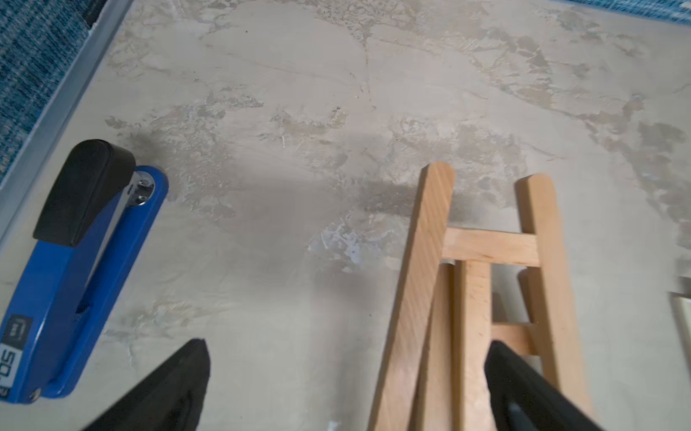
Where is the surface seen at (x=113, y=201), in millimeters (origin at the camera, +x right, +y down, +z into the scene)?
(-156, -9, 191)

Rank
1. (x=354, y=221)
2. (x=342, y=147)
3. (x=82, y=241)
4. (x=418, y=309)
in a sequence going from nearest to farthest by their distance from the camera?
(x=418, y=309) < (x=82, y=241) < (x=354, y=221) < (x=342, y=147)

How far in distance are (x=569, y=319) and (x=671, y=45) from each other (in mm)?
459

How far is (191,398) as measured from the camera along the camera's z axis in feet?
0.281

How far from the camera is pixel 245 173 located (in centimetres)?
24.6

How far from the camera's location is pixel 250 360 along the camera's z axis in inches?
8.08

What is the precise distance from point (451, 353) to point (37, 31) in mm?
465

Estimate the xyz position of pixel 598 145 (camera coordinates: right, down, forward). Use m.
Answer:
(0.274, -0.072, 0.296)

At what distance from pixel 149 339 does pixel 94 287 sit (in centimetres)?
5.1

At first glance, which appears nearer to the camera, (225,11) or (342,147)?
(342,147)

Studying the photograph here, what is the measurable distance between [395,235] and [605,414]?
198 mm

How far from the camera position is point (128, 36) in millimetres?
278

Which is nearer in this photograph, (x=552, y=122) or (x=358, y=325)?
(x=358, y=325)

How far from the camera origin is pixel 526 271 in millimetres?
201

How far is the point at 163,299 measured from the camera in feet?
0.694

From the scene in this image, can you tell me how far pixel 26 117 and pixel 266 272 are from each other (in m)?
0.295

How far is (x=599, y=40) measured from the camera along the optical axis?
35.0 cm

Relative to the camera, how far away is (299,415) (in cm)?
19.9

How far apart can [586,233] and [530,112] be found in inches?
5.13

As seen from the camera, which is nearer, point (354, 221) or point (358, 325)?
point (358, 325)

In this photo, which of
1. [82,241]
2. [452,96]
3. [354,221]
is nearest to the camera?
[82,241]

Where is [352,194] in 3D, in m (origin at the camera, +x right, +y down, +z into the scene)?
(0.006, -0.019, 0.250)

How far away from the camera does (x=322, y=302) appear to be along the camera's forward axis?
221 millimetres
